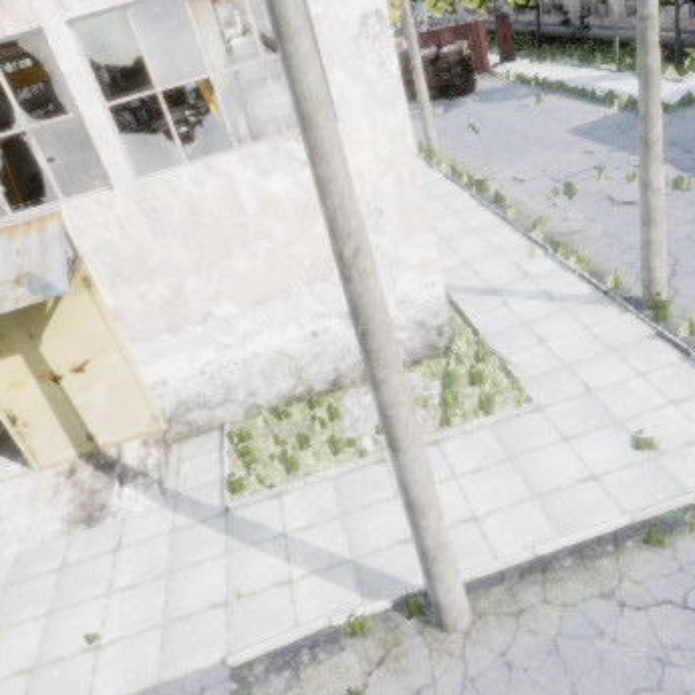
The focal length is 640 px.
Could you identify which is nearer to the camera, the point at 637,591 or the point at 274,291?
the point at 637,591

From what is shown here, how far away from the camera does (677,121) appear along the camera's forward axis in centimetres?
2358

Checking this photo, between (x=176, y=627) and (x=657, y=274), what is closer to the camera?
(x=176, y=627)

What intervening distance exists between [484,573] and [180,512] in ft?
19.0

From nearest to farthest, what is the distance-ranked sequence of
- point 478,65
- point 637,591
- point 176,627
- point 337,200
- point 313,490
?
point 337,200 < point 637,591 < point 176,627 < point 313,490 < point 478,65

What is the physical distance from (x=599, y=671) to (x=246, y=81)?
28801 millimetres

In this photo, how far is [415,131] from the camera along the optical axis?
1279 inches

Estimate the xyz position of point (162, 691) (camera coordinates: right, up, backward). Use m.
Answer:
(-2.49, -4.67, -8.88)

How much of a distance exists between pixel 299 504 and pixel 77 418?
5.19 meters

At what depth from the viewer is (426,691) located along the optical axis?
7876 millimetres

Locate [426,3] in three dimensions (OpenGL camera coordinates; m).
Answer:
(6.90, 29.76, -55.21)

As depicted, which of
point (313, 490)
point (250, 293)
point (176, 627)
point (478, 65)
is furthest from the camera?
point (478, 65)

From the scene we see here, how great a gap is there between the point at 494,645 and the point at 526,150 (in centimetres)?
2140

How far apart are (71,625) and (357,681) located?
4.95 meters

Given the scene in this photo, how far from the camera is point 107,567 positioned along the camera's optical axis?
37.0ft

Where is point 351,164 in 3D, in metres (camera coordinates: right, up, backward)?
(0.10, 3.38, -11.87)

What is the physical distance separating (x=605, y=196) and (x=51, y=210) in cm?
1530

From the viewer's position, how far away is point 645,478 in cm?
975

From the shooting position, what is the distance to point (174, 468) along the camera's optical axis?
1322 cm

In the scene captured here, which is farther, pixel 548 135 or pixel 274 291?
pixel 548 135

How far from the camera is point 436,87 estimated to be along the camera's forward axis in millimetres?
38148

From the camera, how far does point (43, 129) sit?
49989mm

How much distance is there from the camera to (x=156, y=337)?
12.8 m
